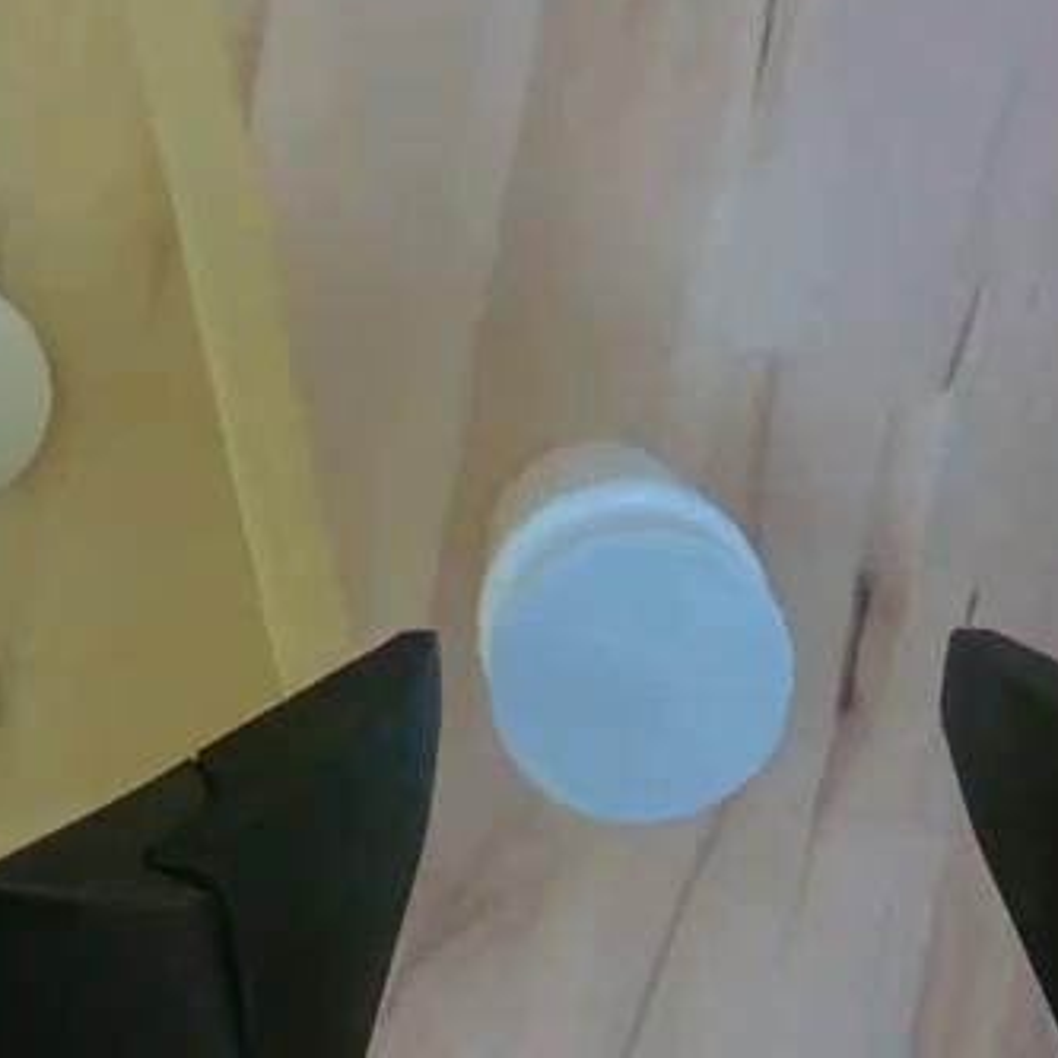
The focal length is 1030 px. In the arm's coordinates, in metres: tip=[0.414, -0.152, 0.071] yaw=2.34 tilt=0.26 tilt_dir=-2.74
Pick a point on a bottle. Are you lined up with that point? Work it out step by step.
Bottle: at (630, 633)
Going straight down, the gripper lands at: (686, 645)
Gap right in the picture ≈ -0.006 m
Gap up in the picture ≈ 0.001 m
Picture right, in the arm's axes = (cos(yaw), sin(yaw)) = (cos(2.34), sin(2.34)) = (-0.696, 0.718)
Picture up, in the arm's axes = (-sin(yaw), cos(yaw)) = (-0.718, -0.696)
Move = gap right × picture right + gap up × picture up = -0.006 × (-0.696, 0.718) + 0.001 × (-0.718, -0.696) = (0.003, -0.005) m
New position = tip + move = (0.414, -0.152) + (0.003, -0.005) = (0.417, -0.157) m
Distance to move = √(0.003² + (-0.005)²) = 0.006 m
Lined up (within 0.02 m)? 0.006 < 0.02, so yes
